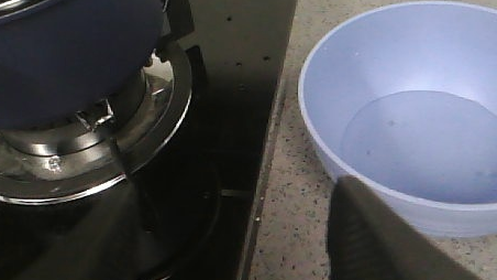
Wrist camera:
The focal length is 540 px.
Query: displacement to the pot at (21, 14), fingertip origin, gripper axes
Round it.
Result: 10 centimetres to the left; 1 centimetre up; 16 centimetres forward
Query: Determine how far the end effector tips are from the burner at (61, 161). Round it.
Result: 27 centimetres
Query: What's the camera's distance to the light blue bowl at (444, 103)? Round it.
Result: 35 centimetres
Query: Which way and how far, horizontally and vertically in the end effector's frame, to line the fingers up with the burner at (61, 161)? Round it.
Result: 11 centimetres to the left / 11 centimetres down
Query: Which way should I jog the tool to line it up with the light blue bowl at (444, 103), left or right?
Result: right
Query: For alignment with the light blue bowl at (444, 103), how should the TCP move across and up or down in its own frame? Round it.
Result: 14 centimetres to the right / 7 centimetres down
